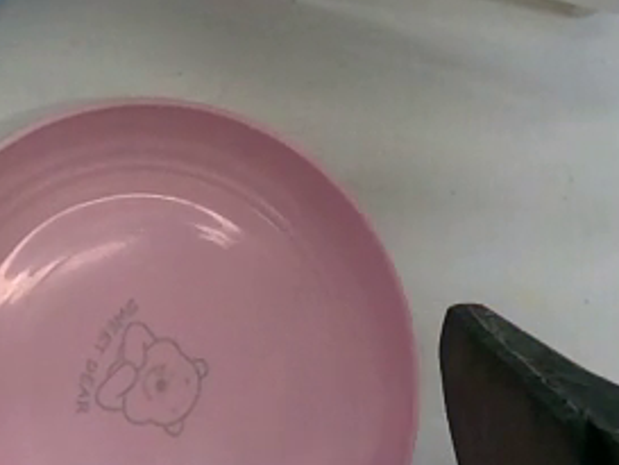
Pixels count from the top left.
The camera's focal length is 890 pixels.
Estimate depth: the spot at (397,157). In mm, please. Tell me briefly.
About 392 mm from the camera.
What depth would a depth sensor at the camera report for the spot at (493,48) (mm)? Tell me briefly.
Approximately 427 mm.
Report the depth value at the spot at (617,264). In mm, please. Tell me briefly.
Estimated at 441 mm.
Between the spot at (391,87) and the spot at (493,48), how far is it (mm)? Tell me briefly.
Around 63 mm.
